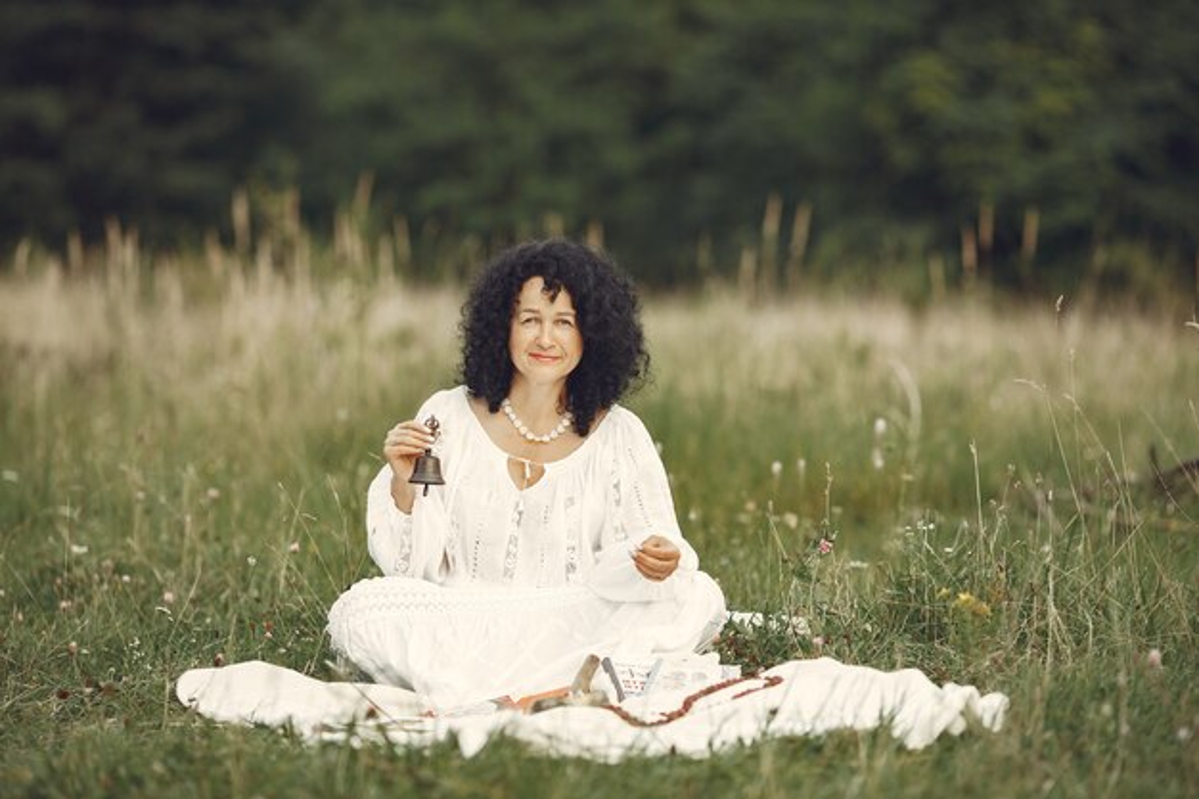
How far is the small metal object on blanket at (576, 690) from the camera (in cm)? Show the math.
Endpoints: (528, 707), (608, 693)
True size ≈ 21.5 cm
Size in the image = √((608 − 528)² + (707 − 693)²) = 81 px
Focal length ≈ 1410 px
Distance = focal length × true size / size in the image = 1410 × 21.5 / 81 = 374.3 cm
